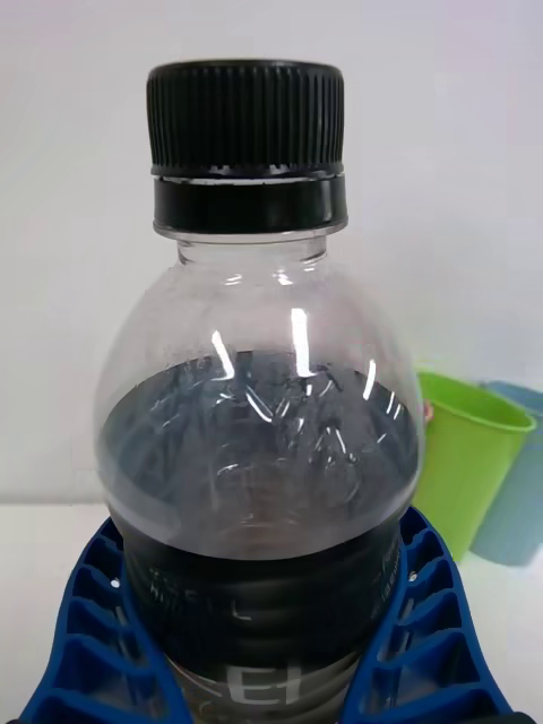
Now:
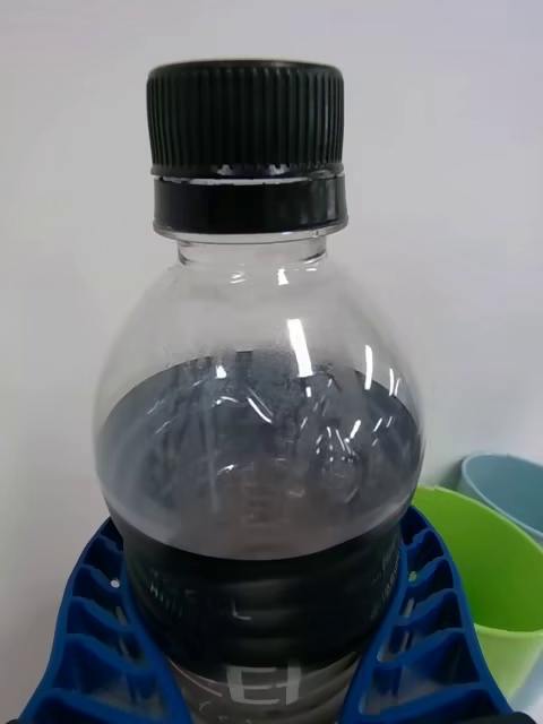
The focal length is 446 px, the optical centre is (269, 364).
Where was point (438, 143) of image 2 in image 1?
[473, 138]
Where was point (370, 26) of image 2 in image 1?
[433, 73]
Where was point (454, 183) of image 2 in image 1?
[484, 164]
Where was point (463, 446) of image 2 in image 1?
[490, 365]
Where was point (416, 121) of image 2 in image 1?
[459, 124]
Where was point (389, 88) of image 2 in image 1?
[443, 105]
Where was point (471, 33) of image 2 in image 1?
[496, 76]
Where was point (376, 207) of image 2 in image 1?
[431, 172]
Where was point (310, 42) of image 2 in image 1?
[400, 80]
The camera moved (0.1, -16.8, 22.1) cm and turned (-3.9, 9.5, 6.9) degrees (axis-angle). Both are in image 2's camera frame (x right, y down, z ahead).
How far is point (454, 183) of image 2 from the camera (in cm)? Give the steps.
Same point in image 1: (484, 164)
Lens distortion: small
Without the rotation = (484, 164) rotated by (3.9, -9.5, -6.9) degrees = (379, 120)
Shift in x = 379 − 454 = -75 px
Pixels from centre = 379 − 269 = 110 px
Depth = (focal length × move right − pixels from centre × move ahead) / shift = (446 × 0.1 − 110 × 22.1) / (-75) = (44.6 − 2431) / (-75) = -2386.4 / (-75) = 31.8 cm
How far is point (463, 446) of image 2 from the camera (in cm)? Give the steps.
Same point in image 1: (490, 365)
Lens distortion: small
Without the rotation = (490, 365) rotated by (3.9, -9.5, -6.9) degrees = (402, 315)
Shift in y = 315 − 446 = -131 px
Pixels from centre = 315 − 364 = -49 px
Depth = (focal length × move down − pixels from centre × move ahead) / shift = (446 × (-16.8) − (-49) × 22.1) / (-131) = (-7492.8 − (-1082.9)) / (-131) = -6409.9 / (-131) = 48.9 cm
